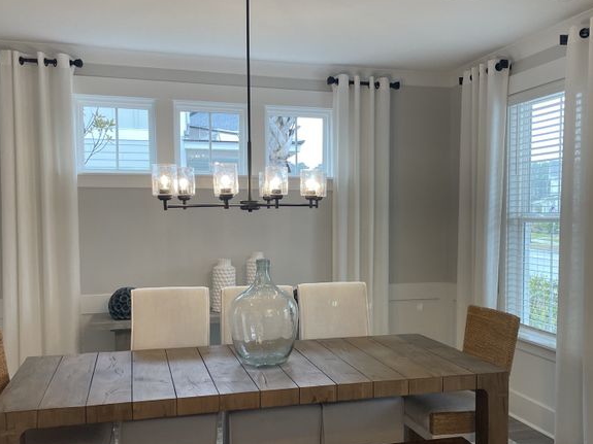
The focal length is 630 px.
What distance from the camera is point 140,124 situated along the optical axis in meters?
4.82

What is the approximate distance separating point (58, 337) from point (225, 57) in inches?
92.9

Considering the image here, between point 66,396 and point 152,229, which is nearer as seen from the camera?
point 66,396

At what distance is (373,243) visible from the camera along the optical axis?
5.05 metres

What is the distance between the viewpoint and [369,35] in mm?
4213

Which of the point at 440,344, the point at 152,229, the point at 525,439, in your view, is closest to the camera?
the point at 440,344

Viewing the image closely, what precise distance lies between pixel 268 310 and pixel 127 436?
33.2 inches

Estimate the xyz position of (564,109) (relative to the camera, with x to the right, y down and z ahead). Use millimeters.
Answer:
(1641, -687, 3844)

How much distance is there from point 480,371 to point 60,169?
3186 millimetres

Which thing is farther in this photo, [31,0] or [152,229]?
[152,229]

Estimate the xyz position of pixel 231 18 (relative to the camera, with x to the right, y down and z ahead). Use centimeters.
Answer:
(-38, -121, 386)

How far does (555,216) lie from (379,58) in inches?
69.7

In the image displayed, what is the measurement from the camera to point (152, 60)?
4750 mm

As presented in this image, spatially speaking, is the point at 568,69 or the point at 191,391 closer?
the point at 191,391

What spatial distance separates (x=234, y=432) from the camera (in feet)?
9.51

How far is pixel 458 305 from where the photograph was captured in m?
5.00

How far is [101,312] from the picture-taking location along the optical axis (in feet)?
15.3

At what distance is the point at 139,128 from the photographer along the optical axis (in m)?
4.82

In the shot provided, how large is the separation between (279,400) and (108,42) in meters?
3.02

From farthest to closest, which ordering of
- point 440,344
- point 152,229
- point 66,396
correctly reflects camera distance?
1. point 152,229
2. point 440,344
3. point 66,396

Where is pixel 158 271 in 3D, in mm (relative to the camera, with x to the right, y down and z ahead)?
(-1034, 374, 4785)

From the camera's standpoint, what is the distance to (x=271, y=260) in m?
4.98

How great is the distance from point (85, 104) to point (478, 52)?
2.89 m
